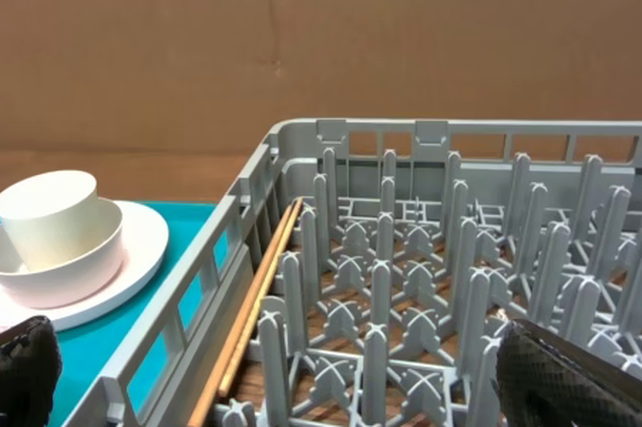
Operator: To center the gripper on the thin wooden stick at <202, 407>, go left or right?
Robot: Left
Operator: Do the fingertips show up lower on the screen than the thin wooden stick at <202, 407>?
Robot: No
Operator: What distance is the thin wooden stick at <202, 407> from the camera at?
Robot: Approximately 25.8 cm
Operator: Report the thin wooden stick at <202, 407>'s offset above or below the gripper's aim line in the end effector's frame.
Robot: 15.6 cm down
